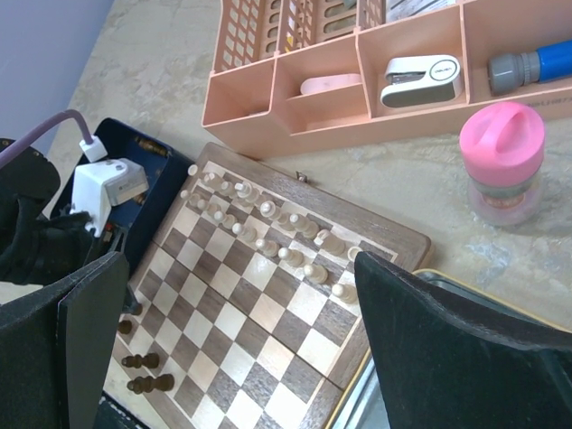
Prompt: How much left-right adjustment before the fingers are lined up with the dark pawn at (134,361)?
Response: 11.4 centimeters to the left.

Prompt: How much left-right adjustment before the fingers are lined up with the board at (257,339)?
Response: 1.4 centimeters to the right.

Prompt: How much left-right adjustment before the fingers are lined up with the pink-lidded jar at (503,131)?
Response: 14.3 centimeters to the right.

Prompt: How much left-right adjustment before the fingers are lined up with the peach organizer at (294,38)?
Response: 6.0 centimeters to the right.

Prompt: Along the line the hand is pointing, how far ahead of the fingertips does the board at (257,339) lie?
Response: 6.2 centimeters.

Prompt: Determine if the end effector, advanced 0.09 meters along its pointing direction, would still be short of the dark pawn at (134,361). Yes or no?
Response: No.

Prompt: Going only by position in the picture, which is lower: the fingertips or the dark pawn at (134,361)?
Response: The dark pawn at (134,361).

